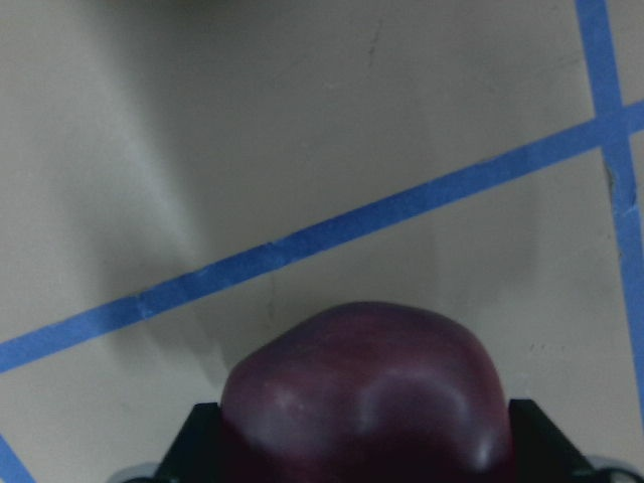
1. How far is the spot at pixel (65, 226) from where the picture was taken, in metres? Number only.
0.144
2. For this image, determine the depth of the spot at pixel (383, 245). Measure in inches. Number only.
6.3
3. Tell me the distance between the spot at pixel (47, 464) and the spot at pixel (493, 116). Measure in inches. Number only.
7.8
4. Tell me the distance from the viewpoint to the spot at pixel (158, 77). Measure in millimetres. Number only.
134
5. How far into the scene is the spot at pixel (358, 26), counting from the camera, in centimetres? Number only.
13.7
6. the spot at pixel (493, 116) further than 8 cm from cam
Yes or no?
Yes.
